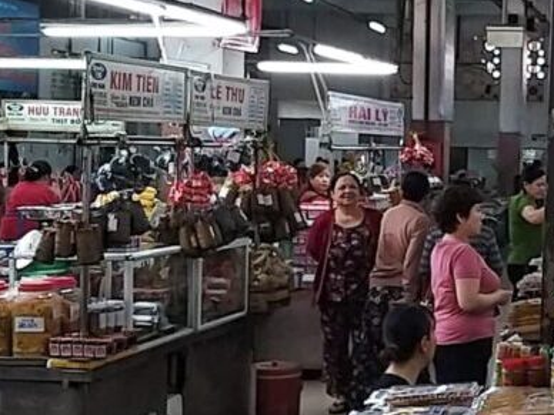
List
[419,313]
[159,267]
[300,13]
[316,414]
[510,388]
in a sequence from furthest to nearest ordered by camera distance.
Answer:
[300,13] > [316,414] > [159,267] > [419,313] > [510,388]

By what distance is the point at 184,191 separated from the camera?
27.2ft

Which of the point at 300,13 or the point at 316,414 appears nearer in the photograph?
the point at 316,414

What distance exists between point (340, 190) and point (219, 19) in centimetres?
154

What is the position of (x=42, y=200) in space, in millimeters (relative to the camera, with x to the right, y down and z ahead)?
(-2294, -70, 12556)

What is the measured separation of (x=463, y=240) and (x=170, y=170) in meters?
4.38

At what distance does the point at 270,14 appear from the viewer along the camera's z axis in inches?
1155

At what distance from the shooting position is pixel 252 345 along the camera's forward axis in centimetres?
934

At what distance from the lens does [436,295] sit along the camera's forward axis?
6.76 meters

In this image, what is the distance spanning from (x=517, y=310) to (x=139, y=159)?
24.0 feet

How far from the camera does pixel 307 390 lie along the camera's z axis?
35.1 ft

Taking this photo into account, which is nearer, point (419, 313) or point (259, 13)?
point (419, 313)

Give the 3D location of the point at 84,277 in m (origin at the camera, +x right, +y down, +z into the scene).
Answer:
(-1.03, 0.38, 6.90)

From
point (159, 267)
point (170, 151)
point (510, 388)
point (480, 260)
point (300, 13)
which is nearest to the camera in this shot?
point (510, 388)

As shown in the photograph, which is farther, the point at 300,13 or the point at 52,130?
the point at 300,13

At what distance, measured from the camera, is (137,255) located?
7.33 metres

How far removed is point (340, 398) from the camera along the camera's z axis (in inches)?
384

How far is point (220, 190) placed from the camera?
9797mm

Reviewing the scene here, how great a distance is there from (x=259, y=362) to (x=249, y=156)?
10.0ft

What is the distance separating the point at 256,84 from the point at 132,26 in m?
1.52

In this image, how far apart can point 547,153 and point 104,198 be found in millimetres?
3072

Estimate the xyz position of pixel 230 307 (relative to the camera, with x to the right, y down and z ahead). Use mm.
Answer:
(-323, 694, 8959)

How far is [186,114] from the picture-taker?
8.22 meters
